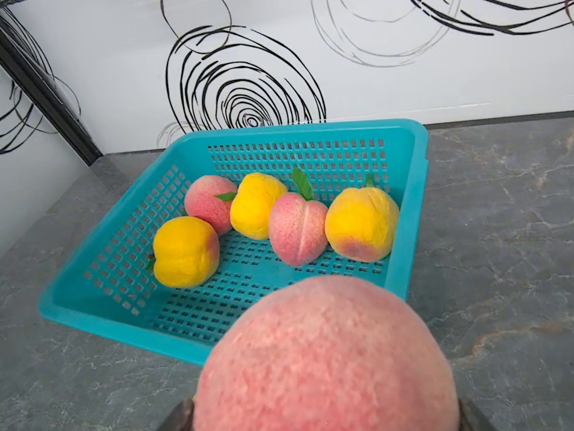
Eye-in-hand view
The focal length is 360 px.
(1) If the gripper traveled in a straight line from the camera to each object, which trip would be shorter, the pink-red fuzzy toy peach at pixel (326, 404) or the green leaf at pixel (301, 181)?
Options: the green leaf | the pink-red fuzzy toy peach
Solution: the pink-red fuzzy toy peach
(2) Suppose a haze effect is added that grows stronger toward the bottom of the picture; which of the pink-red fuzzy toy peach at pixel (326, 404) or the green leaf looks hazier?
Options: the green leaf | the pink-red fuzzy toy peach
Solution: the pink-red fuzzy toy peach
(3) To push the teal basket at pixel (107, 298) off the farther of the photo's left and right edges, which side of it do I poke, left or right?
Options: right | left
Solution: left
